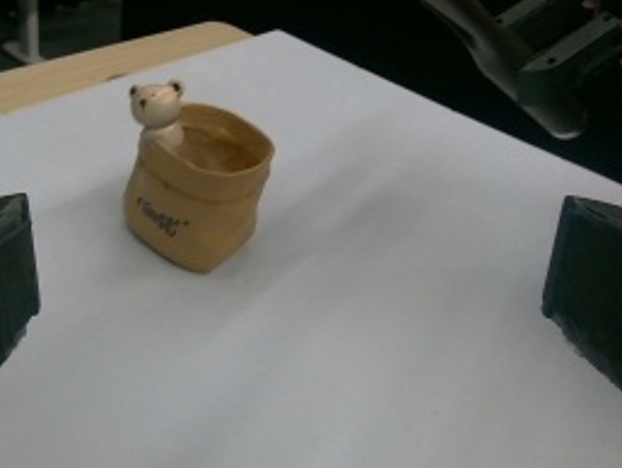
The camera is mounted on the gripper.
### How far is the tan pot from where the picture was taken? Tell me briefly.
Estimated at 0.28 m.

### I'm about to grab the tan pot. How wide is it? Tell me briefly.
0.07 m

